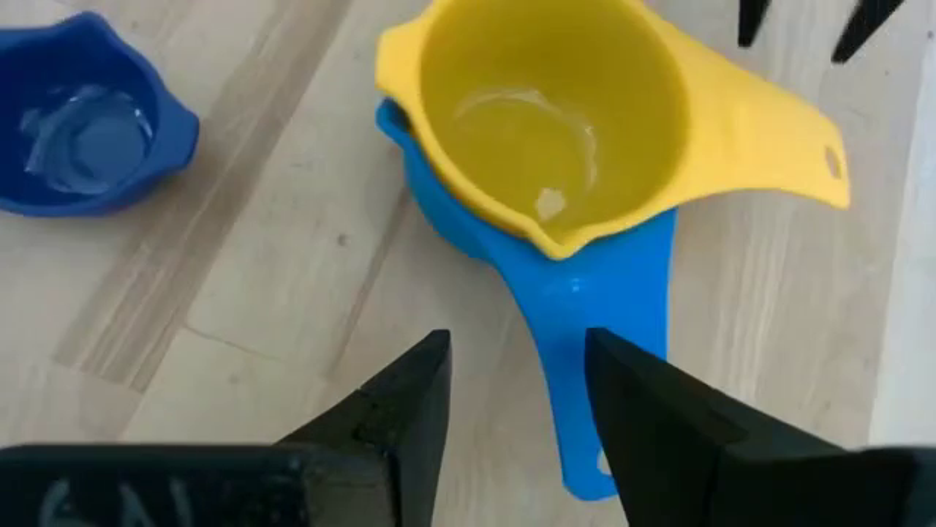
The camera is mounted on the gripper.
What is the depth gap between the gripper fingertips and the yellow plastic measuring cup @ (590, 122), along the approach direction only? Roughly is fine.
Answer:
0.07m
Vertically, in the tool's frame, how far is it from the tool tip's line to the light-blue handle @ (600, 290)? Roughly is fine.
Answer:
0.01m up
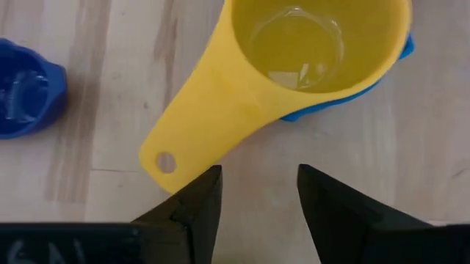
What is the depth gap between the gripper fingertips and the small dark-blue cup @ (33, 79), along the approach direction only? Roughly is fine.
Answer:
0.05m
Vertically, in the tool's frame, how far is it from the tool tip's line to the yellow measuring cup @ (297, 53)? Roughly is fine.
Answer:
0.05m up
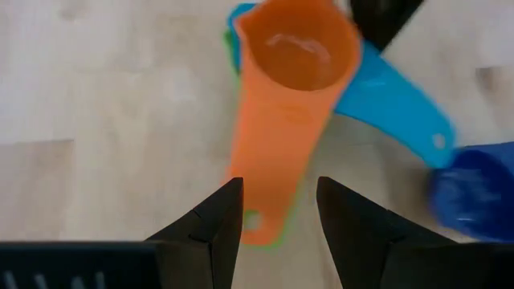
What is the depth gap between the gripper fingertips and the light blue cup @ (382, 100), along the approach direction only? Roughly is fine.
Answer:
0.03m
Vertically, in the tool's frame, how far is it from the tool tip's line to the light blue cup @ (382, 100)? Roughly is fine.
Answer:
0.03m up
